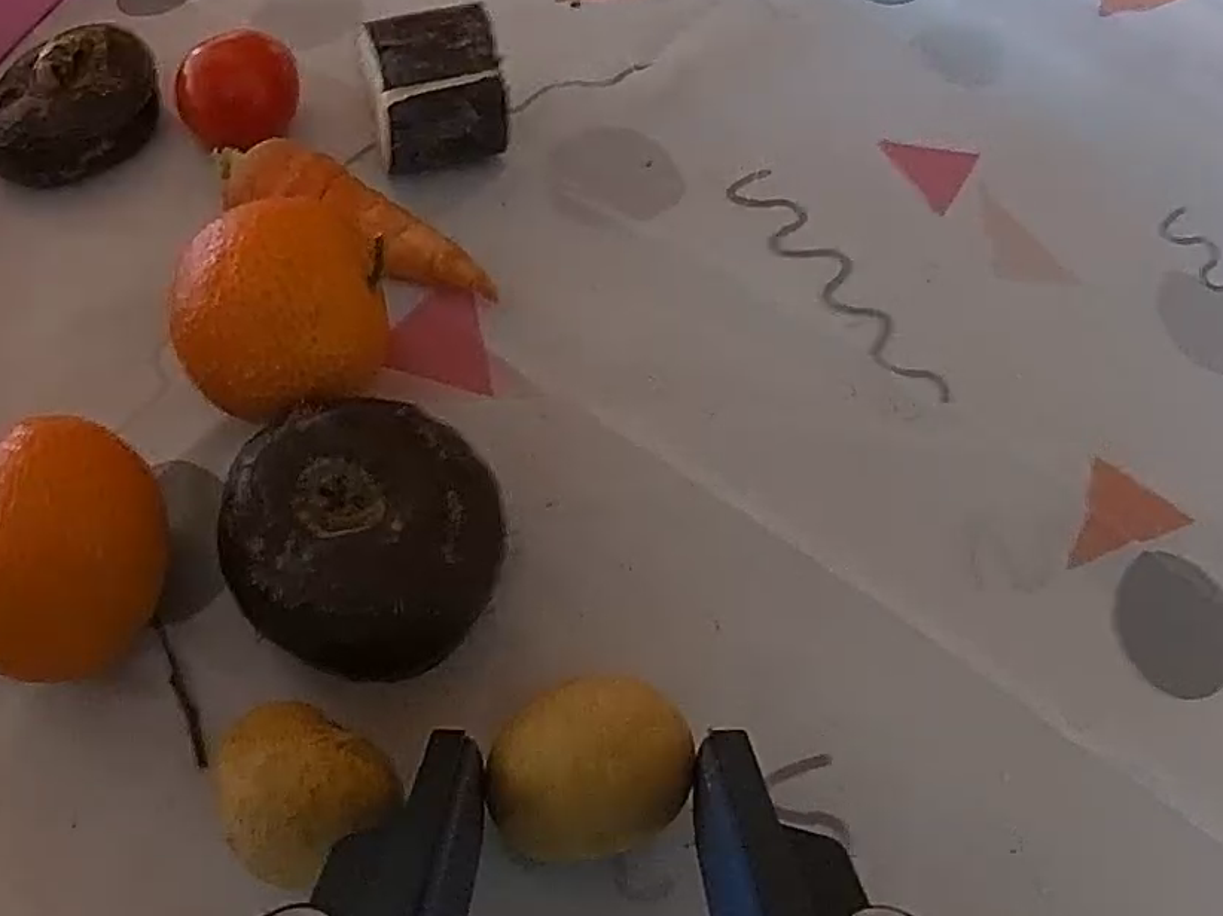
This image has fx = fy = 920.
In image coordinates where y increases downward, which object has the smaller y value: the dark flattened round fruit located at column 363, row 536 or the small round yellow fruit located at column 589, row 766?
the dark flattened round fruit
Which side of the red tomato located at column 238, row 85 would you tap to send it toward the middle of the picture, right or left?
left
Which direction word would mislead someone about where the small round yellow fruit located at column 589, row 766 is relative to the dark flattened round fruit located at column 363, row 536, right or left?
left
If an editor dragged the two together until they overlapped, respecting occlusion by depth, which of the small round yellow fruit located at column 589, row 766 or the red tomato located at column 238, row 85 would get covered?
the red tomato
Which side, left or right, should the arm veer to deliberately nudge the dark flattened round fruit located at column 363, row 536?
left
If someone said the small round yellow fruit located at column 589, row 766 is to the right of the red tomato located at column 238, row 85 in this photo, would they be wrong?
no
